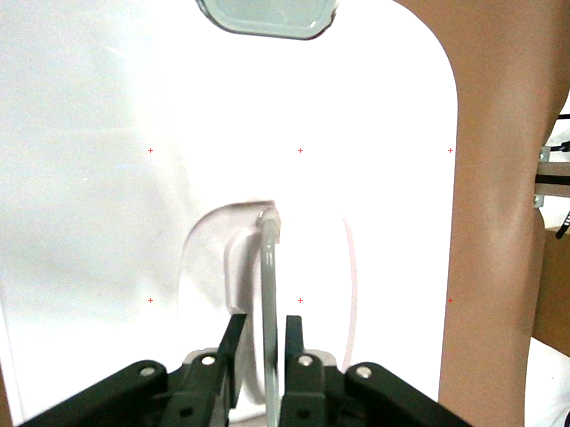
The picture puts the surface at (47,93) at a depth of 0.132 m.
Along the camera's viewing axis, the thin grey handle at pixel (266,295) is 0.153 m out.
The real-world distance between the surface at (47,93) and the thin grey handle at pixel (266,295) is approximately 0.119 m.
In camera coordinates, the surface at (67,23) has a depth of 0.129 m.
